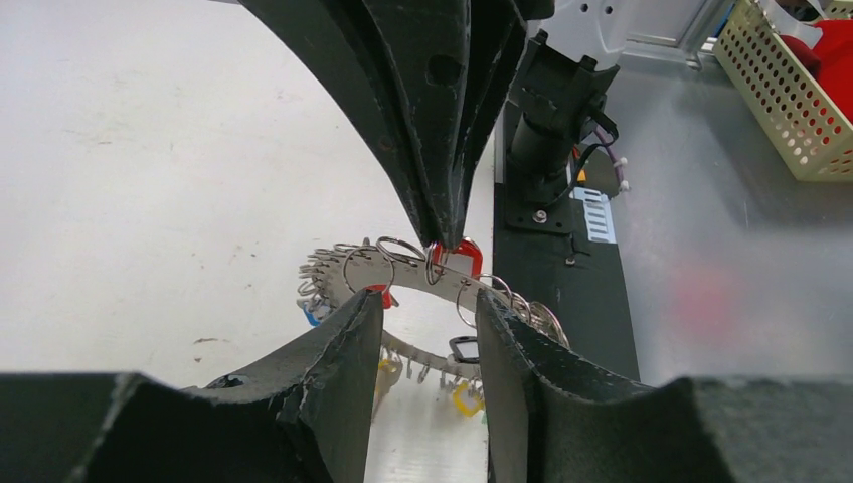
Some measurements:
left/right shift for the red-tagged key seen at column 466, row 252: right 15 millimetres
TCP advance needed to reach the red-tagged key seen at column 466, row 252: 29 millimetres
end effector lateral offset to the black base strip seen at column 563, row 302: right 121 millimetres
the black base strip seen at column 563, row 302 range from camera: 398 millimetres
